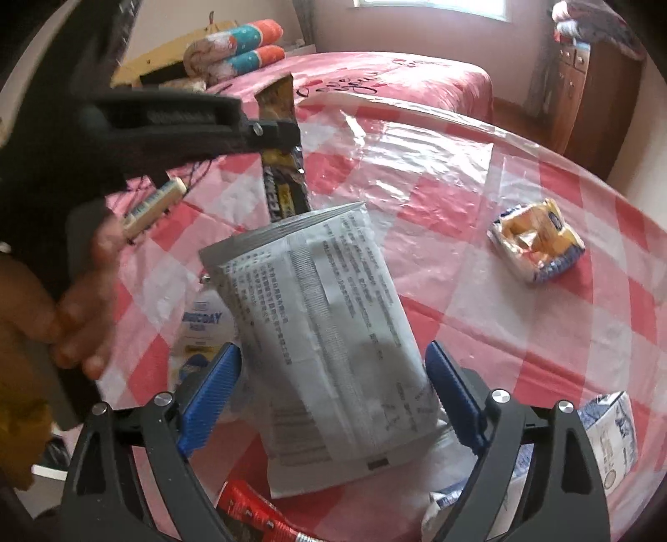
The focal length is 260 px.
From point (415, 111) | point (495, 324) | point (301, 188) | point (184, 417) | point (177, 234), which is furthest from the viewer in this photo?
point (415, 111)

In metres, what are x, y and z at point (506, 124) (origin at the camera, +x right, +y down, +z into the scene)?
(1.261, -1.125, 1.334)

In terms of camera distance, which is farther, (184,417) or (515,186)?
(515,186)

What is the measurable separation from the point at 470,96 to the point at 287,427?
1.054 meters

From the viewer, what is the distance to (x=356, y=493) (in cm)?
9.5

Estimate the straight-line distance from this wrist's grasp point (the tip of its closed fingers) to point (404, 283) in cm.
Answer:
5.7

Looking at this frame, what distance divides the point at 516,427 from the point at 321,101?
0.396 metres

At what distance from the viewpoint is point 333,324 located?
0.107 m

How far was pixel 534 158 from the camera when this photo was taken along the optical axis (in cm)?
19.5

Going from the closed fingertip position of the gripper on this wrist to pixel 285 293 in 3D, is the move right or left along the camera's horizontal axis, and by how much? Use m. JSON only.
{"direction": "left", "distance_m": 0.023}

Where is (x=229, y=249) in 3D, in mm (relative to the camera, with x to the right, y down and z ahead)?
(-53, -14, 121)

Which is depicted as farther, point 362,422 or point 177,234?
point 177,234

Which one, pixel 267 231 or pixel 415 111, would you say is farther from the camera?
pixel 415 111

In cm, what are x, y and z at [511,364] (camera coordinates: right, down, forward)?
(9.9, 5.0, 11.4)

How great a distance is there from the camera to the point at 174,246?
206mm

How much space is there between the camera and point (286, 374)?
10.3cm

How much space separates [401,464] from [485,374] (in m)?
0.065

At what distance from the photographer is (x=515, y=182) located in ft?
0.597

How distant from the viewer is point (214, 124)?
2.74 inches

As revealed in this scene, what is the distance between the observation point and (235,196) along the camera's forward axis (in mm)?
225

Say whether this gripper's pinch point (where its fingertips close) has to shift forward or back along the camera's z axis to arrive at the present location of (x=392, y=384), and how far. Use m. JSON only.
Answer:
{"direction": "back", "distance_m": 0.028}

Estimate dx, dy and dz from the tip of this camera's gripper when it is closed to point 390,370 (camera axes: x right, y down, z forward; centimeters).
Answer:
(2.2, 0.3, -2.7)

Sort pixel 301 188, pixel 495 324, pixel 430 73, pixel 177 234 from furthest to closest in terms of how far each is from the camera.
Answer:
pixel 430 73 → pixel 177 234 → pixel 301 188 → pixel 495 324

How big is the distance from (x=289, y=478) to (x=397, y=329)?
91 mm

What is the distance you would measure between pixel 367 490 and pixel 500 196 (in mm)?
229

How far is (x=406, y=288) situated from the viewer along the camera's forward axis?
15.0 cm

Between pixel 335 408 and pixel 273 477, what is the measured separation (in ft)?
0.178
